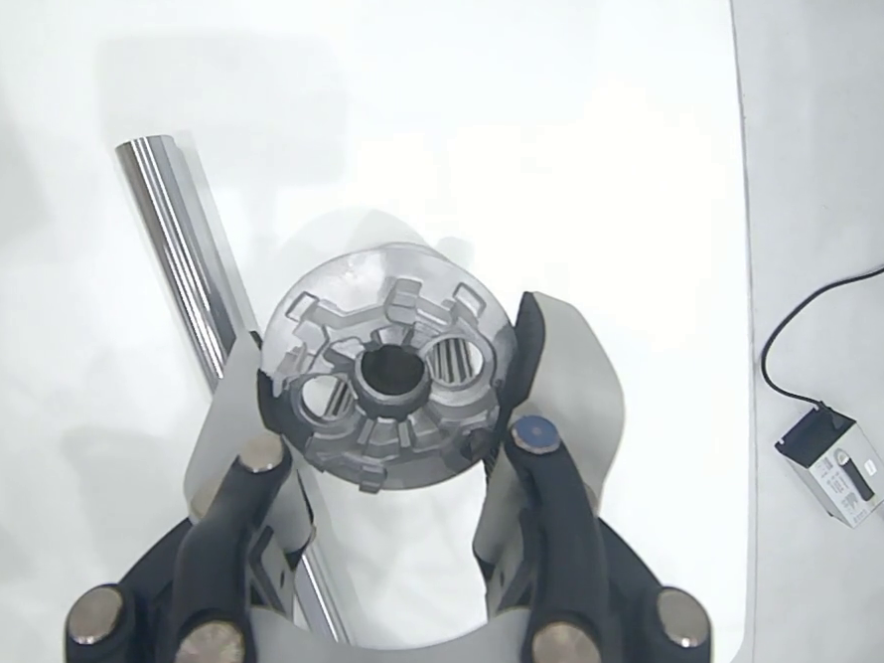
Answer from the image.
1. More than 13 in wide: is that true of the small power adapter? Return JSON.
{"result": false}
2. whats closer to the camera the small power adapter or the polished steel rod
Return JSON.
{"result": "polished steel rod"}
